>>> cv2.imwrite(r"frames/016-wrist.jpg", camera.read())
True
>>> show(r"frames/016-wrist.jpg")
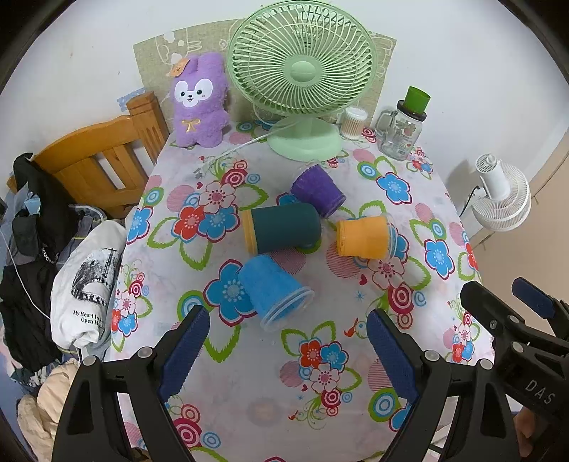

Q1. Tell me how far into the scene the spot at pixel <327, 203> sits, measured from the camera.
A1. The spot at pixel <327, 203> sits about 330 mm away.

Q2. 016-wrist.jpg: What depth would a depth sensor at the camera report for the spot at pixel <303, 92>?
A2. Around 263 mm.

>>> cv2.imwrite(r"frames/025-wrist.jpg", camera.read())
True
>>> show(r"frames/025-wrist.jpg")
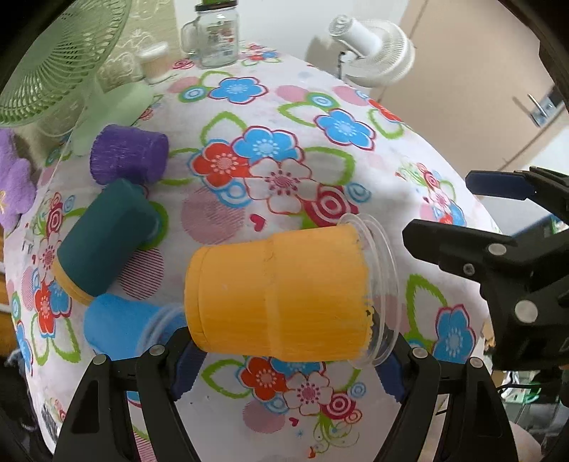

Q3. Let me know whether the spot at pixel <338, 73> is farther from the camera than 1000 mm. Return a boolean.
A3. False

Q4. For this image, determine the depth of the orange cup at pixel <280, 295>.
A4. The orange cup at pixel <280, 295> sits about 75 mm away.

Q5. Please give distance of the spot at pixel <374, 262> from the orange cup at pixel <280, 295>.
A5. Roughly 36 mm.

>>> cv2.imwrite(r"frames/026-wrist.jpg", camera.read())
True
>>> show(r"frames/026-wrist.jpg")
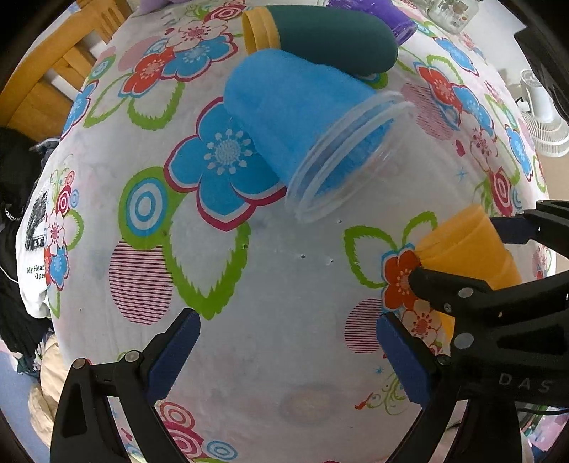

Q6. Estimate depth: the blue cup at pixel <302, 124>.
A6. That's 70 mm.

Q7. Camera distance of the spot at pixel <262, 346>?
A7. I'd estimate 125 mm.

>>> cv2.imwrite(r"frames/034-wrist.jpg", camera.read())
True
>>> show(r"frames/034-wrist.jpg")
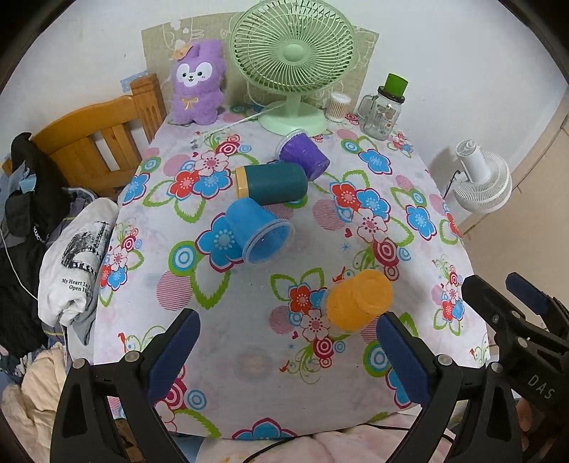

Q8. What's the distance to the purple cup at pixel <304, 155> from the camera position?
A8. Its depth is about 353 mm.

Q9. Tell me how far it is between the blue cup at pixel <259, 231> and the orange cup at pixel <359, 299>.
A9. Roughly 135 mm.

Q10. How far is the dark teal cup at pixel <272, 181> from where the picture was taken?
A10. Depth: 318 mm.

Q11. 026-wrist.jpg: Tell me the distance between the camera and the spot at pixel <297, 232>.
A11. Close to 128 mm.

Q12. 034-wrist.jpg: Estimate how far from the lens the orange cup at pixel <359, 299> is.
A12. Depth: 218 mm.

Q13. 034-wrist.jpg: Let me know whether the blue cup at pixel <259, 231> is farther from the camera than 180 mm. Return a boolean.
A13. True

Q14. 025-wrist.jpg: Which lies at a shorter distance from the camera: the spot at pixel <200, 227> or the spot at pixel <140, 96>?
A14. The spot at pixel <200, 227> is closer to the camera.

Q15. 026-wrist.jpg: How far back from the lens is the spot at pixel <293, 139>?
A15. It's roughly 74 mm from the lens.

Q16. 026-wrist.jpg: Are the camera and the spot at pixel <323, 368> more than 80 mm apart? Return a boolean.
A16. True

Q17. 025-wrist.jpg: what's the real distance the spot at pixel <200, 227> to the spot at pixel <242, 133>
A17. They're about 128 mm apart.

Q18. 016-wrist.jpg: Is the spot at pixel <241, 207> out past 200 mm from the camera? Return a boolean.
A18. True

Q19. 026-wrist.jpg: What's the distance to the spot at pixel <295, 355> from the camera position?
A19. That's 125 mm.

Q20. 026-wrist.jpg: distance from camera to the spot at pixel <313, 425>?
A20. It's about 124 mm away.

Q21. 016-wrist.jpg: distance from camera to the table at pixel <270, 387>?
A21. It's 250 mm away.

